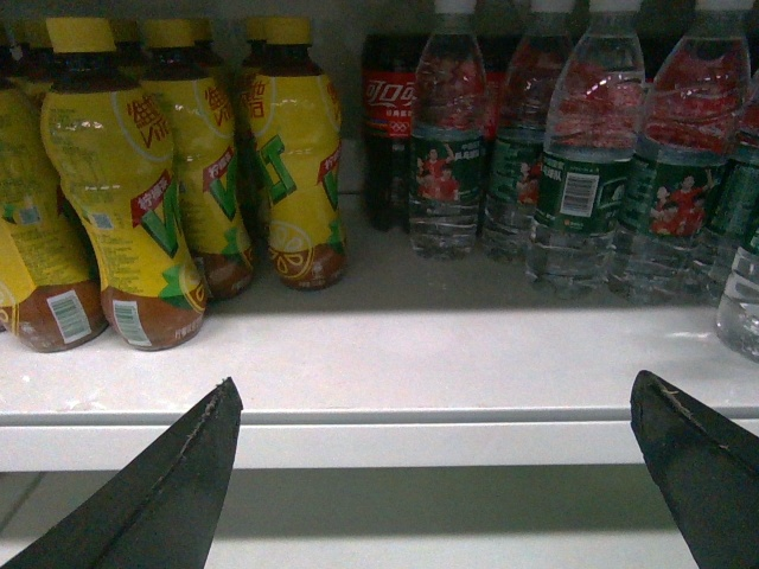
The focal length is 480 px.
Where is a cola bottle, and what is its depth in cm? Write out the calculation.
Pixel: (386, 119)
Opposite edges: (374, 227), (396, 34)
Span in the image = √((396 − 374)² + (227 − 34)²) = 194 px
Real span ≈ 18.7 cm
Depth = focal length × real span / span in the image = 480 × 18.7 / 194 = 46.3 cm
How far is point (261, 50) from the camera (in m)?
0.334
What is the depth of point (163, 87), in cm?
30.0
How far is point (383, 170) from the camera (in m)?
0.476
